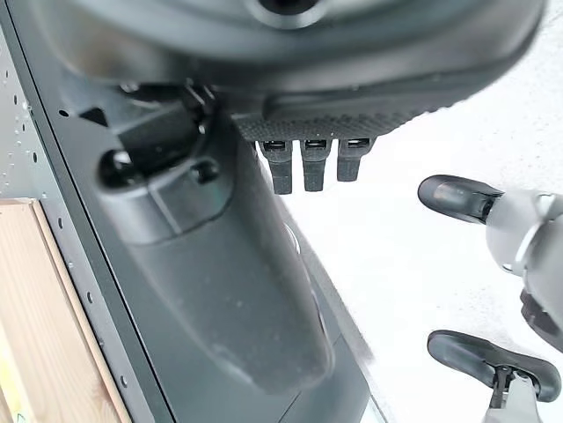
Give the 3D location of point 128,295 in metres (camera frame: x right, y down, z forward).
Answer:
(-0.178, 0.090, 0.309)

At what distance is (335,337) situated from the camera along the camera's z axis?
1.908 ft

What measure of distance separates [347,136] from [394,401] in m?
0.664

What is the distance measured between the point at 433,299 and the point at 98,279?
0.556m

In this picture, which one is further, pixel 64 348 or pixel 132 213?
pixel 64 348

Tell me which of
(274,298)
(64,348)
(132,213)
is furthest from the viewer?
(64,348)

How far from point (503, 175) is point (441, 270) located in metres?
0.195

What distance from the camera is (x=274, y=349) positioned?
0.080 metres

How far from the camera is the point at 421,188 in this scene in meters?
0.499

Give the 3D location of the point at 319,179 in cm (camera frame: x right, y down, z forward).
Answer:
(2.6, -2.6, 17.0)

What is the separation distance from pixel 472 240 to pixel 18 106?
716 millimetres

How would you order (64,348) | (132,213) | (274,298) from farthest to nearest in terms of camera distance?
(64,348), (274,298), (132,213)

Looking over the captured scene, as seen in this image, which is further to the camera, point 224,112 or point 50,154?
point 50,154

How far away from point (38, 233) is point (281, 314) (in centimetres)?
37.9

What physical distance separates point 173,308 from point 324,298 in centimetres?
58.4

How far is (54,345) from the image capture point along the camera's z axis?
0.915 feet

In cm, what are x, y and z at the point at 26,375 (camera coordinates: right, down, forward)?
(-24.9, 15.4, 25.2)

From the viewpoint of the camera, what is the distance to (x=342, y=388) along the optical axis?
0.526 metres

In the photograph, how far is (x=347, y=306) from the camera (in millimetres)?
585

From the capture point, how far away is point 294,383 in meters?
0.090

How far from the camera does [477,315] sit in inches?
18.91

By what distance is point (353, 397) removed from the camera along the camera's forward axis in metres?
0.534
